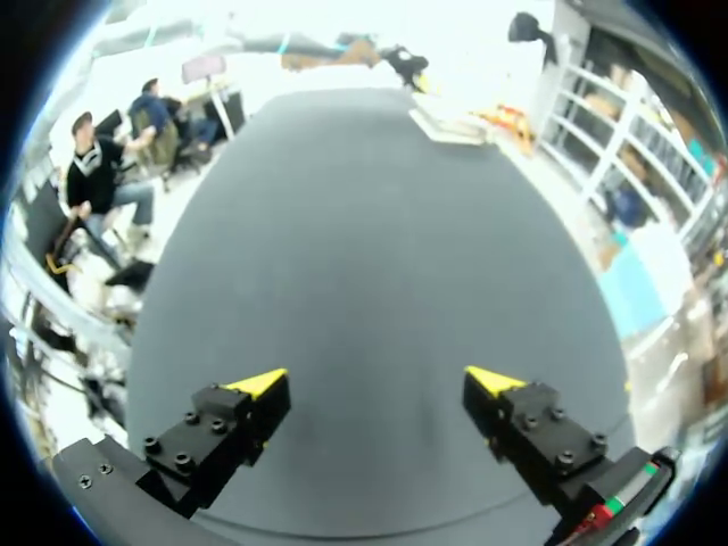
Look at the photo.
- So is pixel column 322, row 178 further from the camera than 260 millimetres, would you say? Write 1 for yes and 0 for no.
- 1
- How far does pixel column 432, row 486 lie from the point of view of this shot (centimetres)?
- About 15.1 centimetres
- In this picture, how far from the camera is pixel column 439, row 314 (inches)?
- About 9.5 inches
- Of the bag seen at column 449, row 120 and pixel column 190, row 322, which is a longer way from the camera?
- The bag seen at column 449, row 120
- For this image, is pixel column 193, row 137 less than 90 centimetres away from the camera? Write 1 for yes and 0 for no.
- 0
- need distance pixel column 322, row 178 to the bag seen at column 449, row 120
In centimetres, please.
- About 34.7 centimetres
